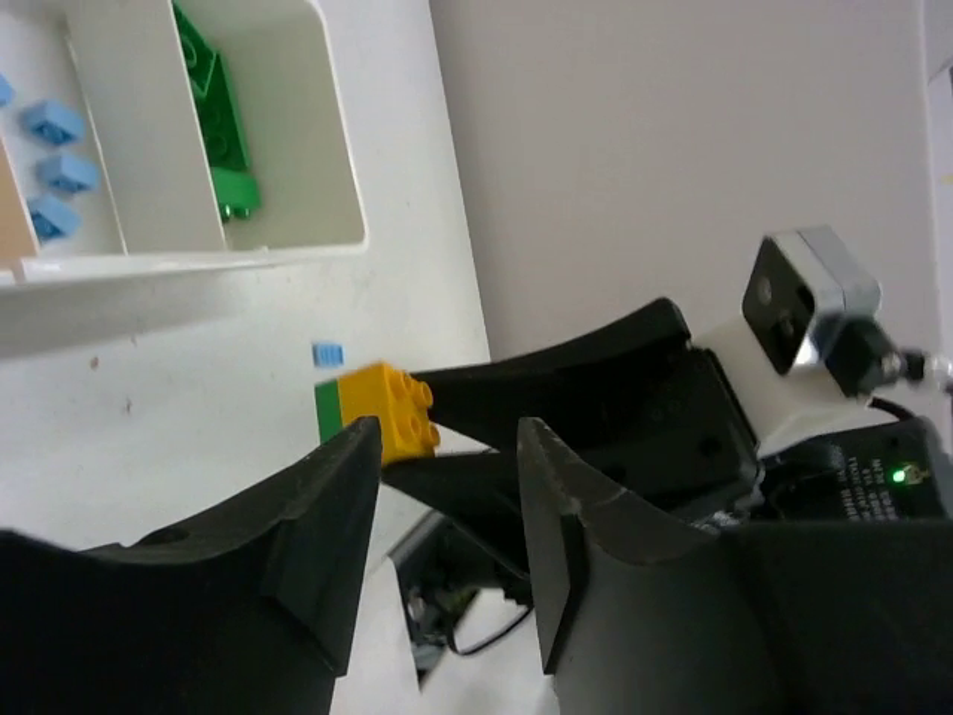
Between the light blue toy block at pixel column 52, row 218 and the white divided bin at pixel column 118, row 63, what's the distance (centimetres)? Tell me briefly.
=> My estimate is 8.1 centimeters.
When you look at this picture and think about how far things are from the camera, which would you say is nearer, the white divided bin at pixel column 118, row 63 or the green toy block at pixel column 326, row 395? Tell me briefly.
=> The green toy block is the nearer one.
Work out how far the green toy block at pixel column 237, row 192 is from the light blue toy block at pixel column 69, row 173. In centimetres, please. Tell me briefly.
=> Best guess: 8.5 centimeters.
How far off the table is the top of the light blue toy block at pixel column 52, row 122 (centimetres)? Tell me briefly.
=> It reaches 2.3 centimeters.
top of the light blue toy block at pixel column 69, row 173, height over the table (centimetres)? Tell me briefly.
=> Its top is 2.2 centimeters up.
